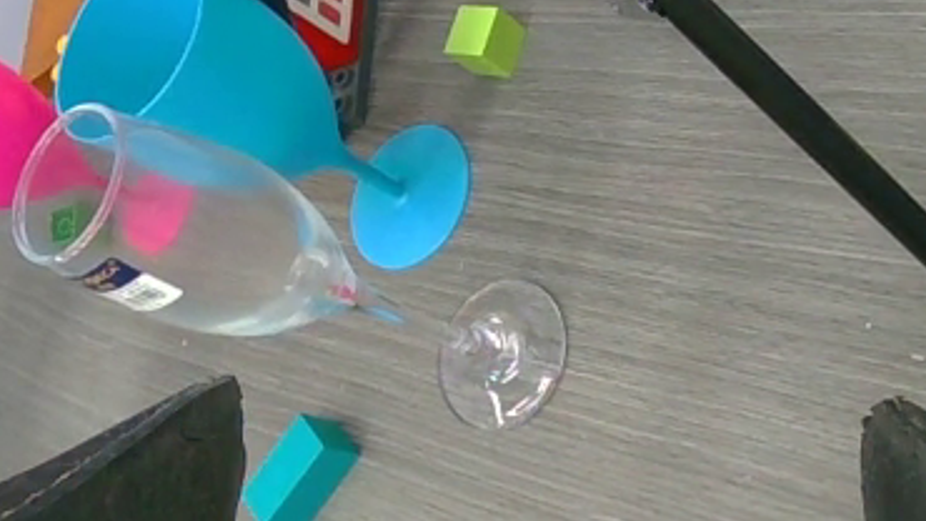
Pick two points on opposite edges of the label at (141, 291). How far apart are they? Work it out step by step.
Actual size ≈ 2.3 cm
Edge pixels: (93, 270), (169, 304)
Size in pixels = √((169 − 93)² + (304 − 270)²) = 83 px
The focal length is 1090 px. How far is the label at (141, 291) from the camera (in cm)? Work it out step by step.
Depth = focal length × actual size / size in pixels = 1090 × 2.3 / 83 = 30.2 cm
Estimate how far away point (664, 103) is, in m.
0.467
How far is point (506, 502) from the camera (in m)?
0.453
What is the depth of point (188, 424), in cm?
13.1
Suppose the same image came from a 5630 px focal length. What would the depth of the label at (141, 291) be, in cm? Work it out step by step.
Depth = focal length × actual size / size in pixels = 5630 × 2.3 / 83 = 156.0 cm
